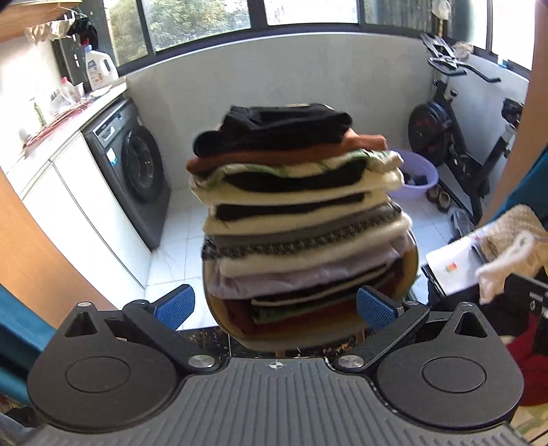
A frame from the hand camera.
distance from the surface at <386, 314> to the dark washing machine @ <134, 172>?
I'd say 1.45 metres.
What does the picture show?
A stack of folded clothes sits in the middle of a room with a dark front-loading washing machine, an exercise bike and windows, seen between two dark gripper fingers.
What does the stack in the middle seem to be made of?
It seems to be made of folded fabric.
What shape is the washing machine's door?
Round
